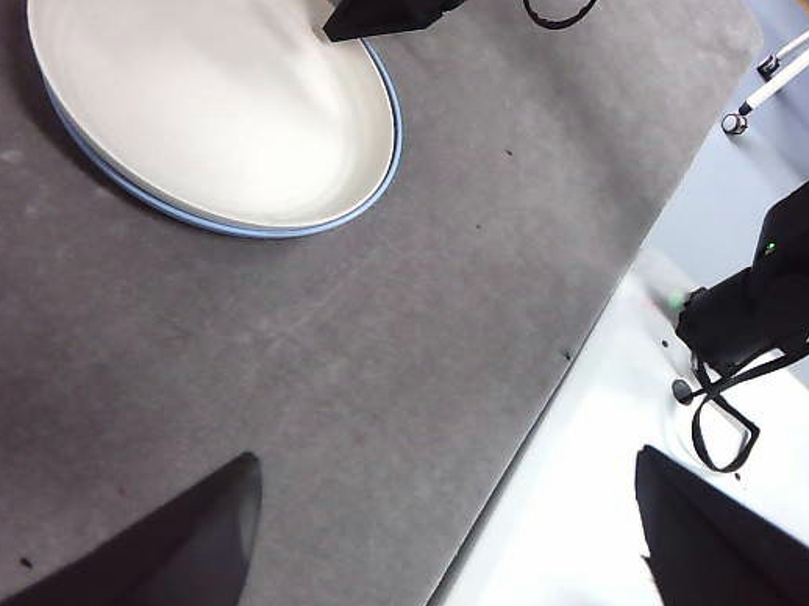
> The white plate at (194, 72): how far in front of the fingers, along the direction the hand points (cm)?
32.7 centimetres
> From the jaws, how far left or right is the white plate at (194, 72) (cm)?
14.9 centimetres to the left
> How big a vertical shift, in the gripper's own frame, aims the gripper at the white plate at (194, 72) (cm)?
5.0 centimetres up
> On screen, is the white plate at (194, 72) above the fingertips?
yes
